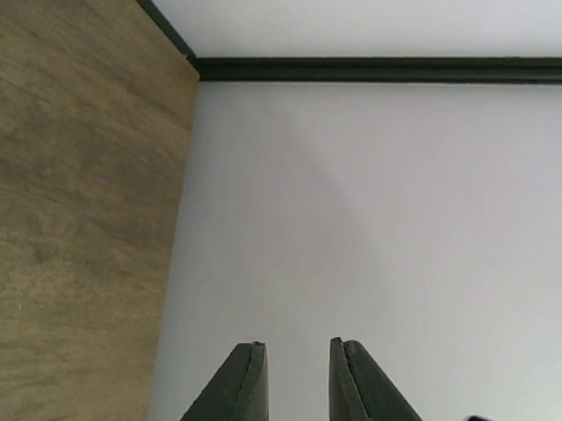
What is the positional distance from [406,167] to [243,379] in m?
0.637

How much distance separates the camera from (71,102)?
1.493 ft

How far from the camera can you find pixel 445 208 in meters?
0.654

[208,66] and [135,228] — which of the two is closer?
[135,228]

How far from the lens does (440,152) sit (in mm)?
670

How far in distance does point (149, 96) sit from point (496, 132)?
473 mm

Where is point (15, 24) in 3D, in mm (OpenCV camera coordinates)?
(-215, -150, 383)

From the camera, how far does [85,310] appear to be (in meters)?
0.499

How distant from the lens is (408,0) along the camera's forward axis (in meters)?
0.552

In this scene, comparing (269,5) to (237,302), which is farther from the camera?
(237,302)

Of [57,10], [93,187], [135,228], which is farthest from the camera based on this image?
[135,228]

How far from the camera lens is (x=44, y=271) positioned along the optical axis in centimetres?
43.8

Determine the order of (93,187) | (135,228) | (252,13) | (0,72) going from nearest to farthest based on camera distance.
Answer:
(0,72)
(93,187)
(135,228)
(252,13)

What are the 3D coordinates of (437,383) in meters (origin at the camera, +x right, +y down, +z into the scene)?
(0.202, 0.224, 0.615)

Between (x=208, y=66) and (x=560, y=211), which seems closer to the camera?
(x=560, y=211)

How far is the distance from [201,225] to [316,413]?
1.024 ft

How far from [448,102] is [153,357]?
54.3 cm

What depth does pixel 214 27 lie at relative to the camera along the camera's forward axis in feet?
2.176

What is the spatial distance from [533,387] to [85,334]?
1.745 feet

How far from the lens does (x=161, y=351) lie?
2.232ft

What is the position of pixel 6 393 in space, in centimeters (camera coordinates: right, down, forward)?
(-22.9, 15.3, 40.6)

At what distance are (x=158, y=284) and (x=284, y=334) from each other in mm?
185

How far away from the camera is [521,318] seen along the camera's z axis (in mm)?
605
